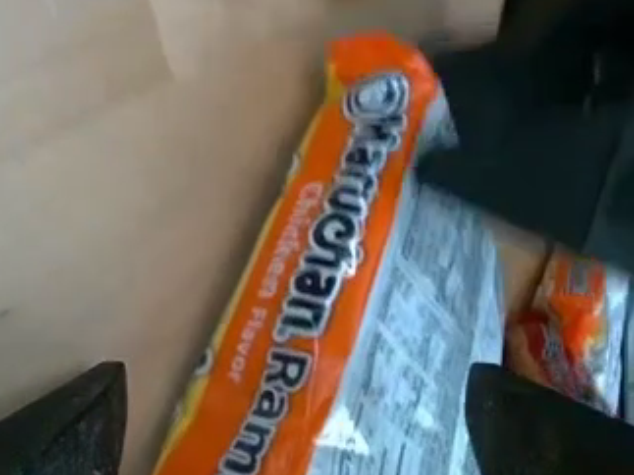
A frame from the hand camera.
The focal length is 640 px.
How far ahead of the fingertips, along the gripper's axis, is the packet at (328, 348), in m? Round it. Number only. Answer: 0.01
